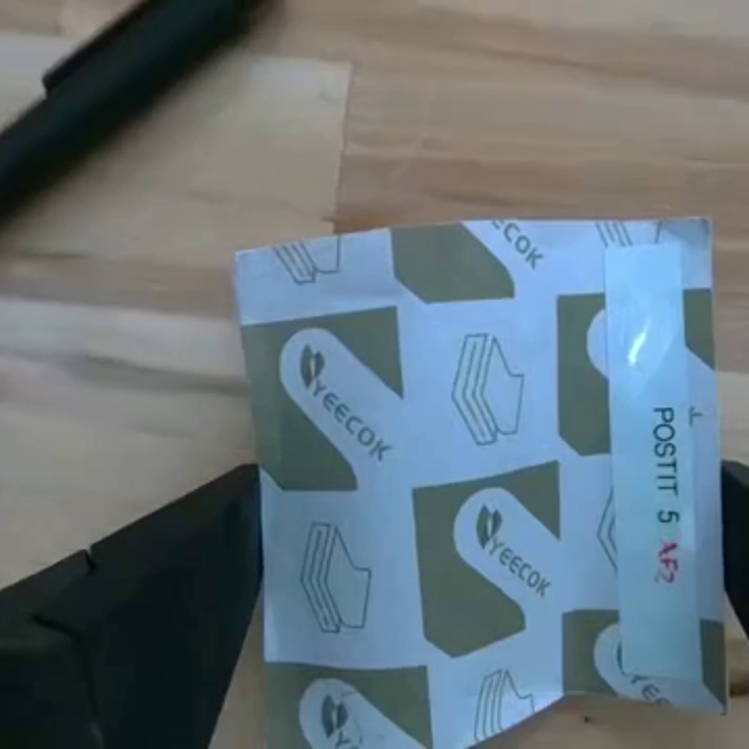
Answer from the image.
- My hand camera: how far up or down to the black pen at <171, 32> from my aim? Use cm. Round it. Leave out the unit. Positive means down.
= -7
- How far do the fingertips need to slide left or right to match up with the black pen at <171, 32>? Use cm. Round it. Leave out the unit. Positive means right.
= -5
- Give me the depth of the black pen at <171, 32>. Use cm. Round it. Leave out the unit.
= 11
